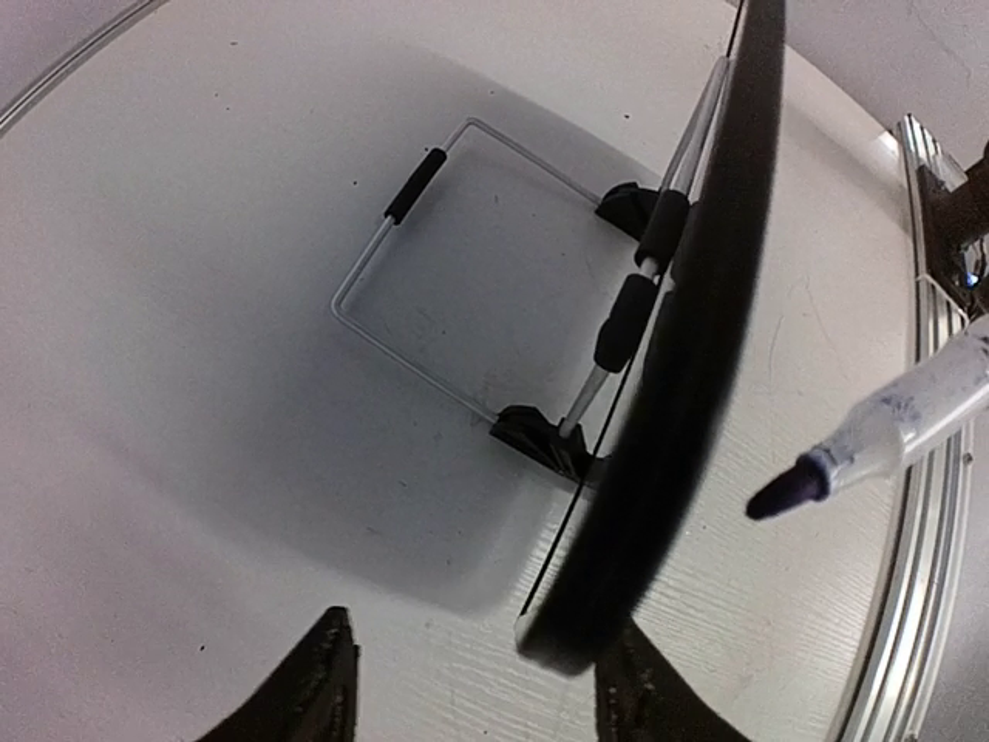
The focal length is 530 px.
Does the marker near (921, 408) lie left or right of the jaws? Confirmed: right.
